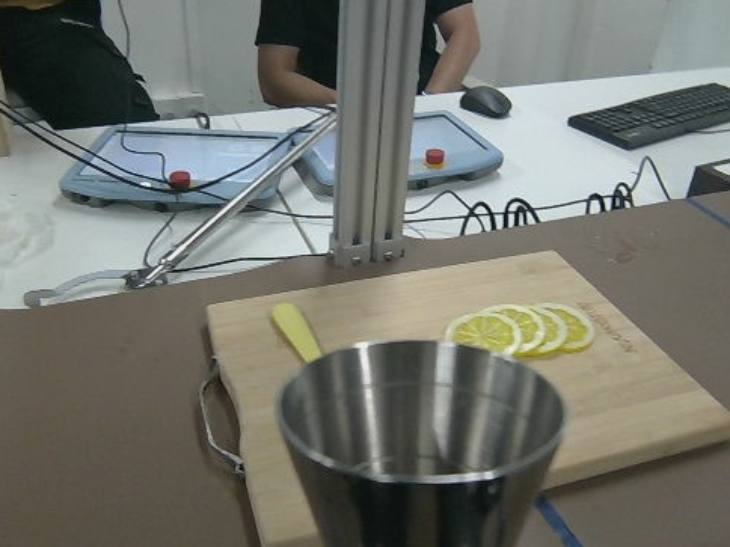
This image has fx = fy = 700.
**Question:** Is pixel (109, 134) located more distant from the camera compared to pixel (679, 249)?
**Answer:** yep

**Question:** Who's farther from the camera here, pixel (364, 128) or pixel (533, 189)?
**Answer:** pixel (533, 189)

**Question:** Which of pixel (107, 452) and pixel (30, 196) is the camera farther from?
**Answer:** pixel (30, 196)

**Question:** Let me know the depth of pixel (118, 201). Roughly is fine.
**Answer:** 95 cm

